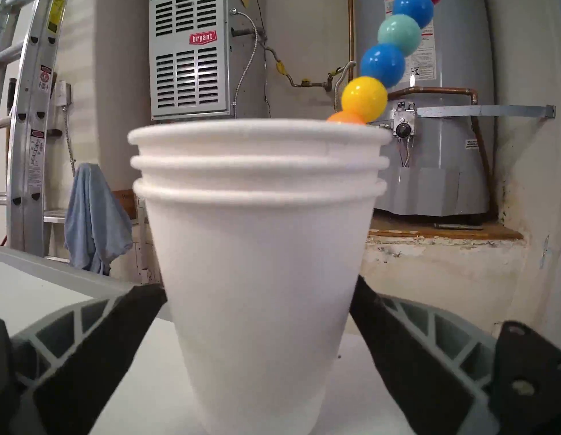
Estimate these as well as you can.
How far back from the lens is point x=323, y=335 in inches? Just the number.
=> 3.5
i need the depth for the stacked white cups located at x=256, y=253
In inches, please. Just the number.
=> 2.7
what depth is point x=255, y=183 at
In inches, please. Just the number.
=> 2.5
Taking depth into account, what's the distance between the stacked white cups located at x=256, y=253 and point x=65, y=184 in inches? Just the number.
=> 61.1
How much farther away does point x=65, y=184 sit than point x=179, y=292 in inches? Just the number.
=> 44.2
